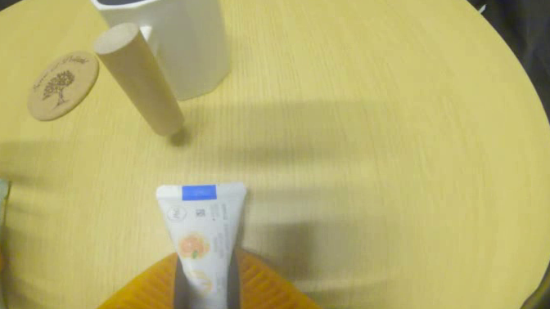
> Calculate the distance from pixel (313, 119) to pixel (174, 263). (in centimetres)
~13.4 centimetres.
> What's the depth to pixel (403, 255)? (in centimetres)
~14.8 centimetres.
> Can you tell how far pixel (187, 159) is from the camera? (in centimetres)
~16.4 centimetres.
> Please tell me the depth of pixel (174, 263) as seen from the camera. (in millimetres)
~116 millimetres.
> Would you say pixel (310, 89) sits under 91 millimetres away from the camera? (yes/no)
No.
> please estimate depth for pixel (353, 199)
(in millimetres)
~160 millimetres.
